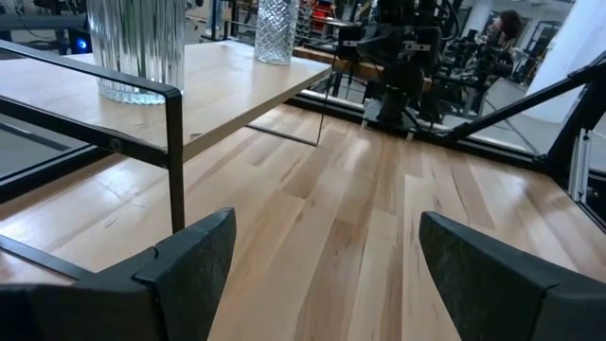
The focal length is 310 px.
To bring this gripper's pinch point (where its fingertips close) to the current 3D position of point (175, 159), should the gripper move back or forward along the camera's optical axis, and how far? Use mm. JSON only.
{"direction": "forward", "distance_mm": 63}

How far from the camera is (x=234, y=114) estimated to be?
0.793 feet

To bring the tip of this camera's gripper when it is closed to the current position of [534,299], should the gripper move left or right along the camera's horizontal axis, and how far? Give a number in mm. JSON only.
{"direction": "right", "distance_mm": 36}

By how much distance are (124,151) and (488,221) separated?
476 mm

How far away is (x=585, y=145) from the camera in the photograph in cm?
60.8

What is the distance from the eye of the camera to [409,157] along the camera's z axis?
0.614m

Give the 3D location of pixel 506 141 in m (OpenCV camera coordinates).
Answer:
(0.491, -0.076, 0.741)

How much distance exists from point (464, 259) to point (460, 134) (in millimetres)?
704

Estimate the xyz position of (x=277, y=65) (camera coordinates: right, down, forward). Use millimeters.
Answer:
(-38, -153, 437)

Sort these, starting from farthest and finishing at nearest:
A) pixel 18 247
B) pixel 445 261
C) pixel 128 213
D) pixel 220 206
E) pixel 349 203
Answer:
1. pixel 349 203
2. pixel 220 206
3. pixel 128 213
4. pixel 18 247
5. pixel 445 261

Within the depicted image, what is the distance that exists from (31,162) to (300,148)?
0.379m

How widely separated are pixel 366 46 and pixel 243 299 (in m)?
0.423

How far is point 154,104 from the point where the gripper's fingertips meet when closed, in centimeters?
18.1

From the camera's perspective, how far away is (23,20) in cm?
261.2

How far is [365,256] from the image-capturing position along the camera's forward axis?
349 millimetres

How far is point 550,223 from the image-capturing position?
1.569 ft

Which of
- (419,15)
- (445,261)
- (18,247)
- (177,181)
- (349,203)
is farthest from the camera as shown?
(419,15)

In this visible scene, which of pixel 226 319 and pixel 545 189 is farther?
pixel 545 189

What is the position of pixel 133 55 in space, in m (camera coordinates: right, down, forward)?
(-0.116, -0.079, 0.205)

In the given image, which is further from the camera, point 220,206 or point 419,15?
point 419,15

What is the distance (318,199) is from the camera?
432 millimetres

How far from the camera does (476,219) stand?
454 millimetres

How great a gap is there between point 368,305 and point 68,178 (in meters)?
0.378

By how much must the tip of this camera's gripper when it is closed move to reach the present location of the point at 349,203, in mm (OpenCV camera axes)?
(54, 24, 326)

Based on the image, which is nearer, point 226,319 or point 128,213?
point 226,319

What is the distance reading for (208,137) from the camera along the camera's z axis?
0.205m

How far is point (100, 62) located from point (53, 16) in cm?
348.7
